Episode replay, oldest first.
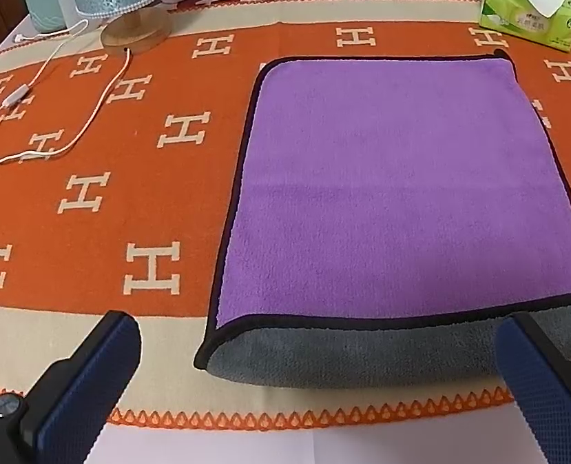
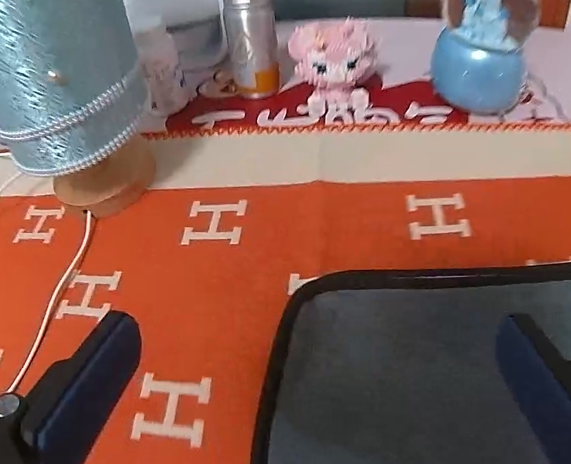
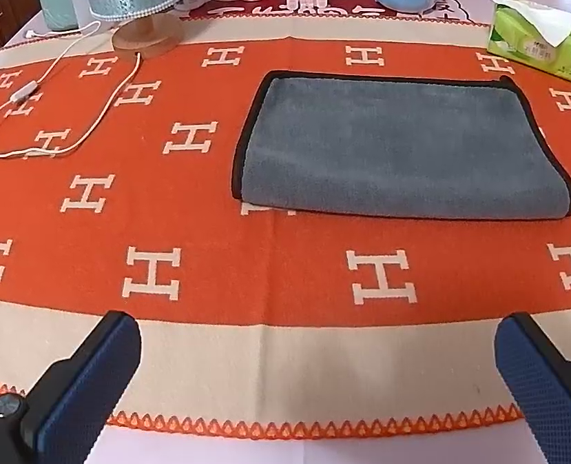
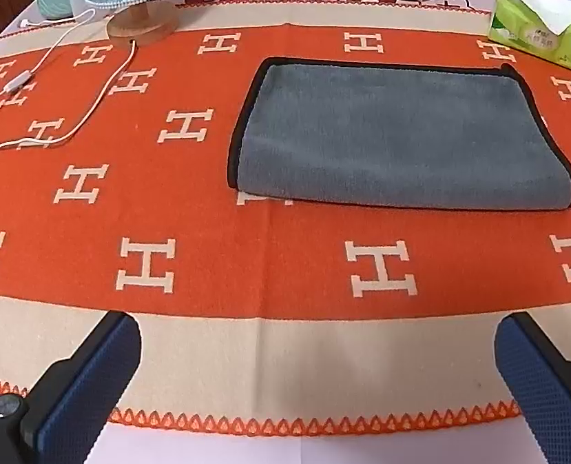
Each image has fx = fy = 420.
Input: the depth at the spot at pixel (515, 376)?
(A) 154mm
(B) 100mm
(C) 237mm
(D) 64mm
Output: B
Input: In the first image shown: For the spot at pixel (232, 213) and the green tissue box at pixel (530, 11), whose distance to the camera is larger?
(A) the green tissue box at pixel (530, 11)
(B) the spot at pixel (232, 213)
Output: A
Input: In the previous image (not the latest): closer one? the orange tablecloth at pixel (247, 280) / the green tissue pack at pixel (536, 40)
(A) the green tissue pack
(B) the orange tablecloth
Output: B
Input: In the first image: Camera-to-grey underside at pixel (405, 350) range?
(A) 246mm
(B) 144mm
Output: A
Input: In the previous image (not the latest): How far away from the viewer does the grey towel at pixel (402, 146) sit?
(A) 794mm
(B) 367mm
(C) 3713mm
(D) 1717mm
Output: B
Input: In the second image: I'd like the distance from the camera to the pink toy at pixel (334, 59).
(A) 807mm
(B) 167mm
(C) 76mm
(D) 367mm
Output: D
